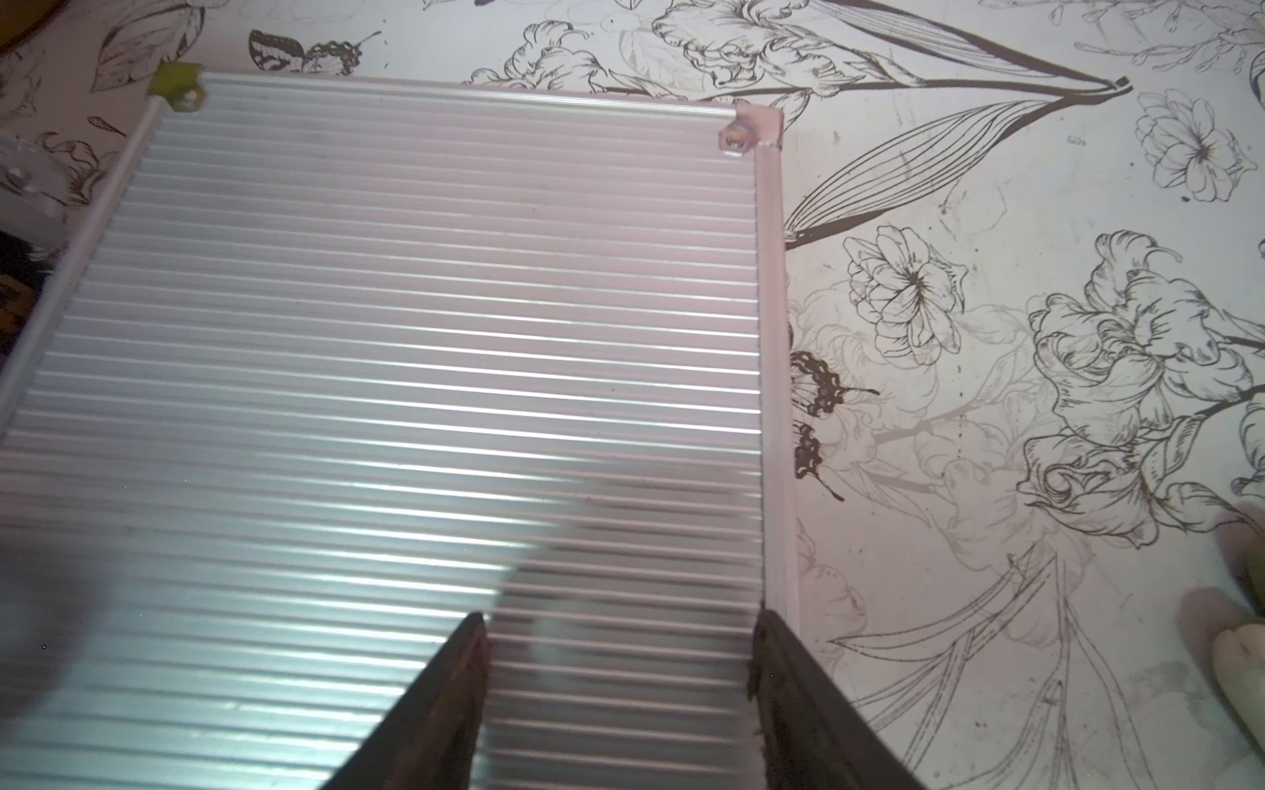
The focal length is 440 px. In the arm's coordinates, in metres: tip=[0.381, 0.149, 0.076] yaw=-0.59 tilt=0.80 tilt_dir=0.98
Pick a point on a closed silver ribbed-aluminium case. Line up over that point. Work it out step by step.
Closed silver ribbed-aluminium case: pixel (410, 376)
Where the gripper would land: (624, 635)
Offset right in the image ≈ -0.057 m
Offset up in the image ≈ 0.058 m
Image right, in the arm's axes = (cos(yaw), sin(yaw)) = (cos(-0.59), sin(-0.59)) = (0.831, -0.556)
Image up, in the arm's axes = (-sin(yaw), cos(yaw)) = (0.556, 0.831)
Move = offset right × image right + offset up × image up = -0.057 × (0.831, -0.556) + 0.058 × (0.556, 0.831) = (-0.015, 0.080) m
Target = tip + move = (0.381, 0.149) + (-0.015, 0.080) = (0.366, 0.229) m
Distance to move = √((-0.015)² + 0.080²) = 0.081 m
Lined up to begin with (within 0.02 m)? 0.081 ≥ 0.02, so no
